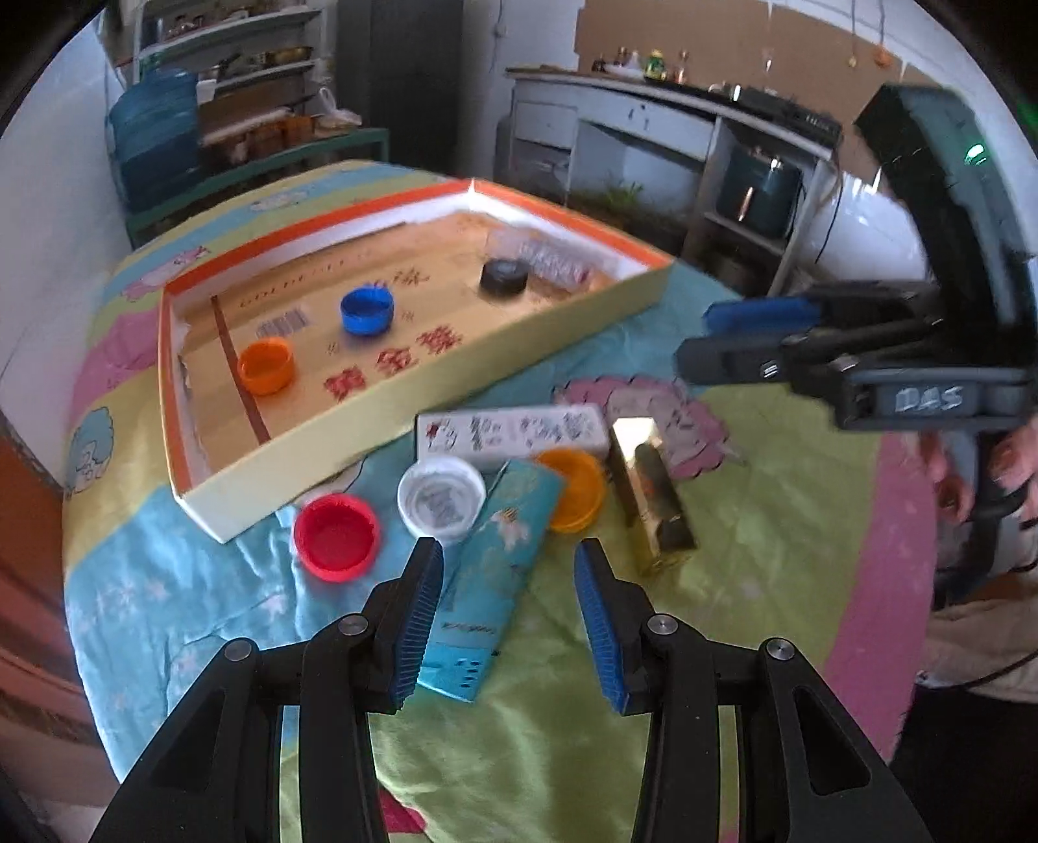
For the teal box at (495, 571), the width is 2.1 cm.
The teal box at (495, 571) lies at roughly 11.7 cm from the camera.
In the depth comparison of the white printed box at (512, 432) and the red cap at (336, 534), the closer one is the red cap.
A straight line from the red cap at (336, 534) to the shiny gold box at (652, 496) would be 11.2 cm long.
The straight-line distance between the white cap at (441, 497) and the white printed box at (512, 432) is 3.9 cm.
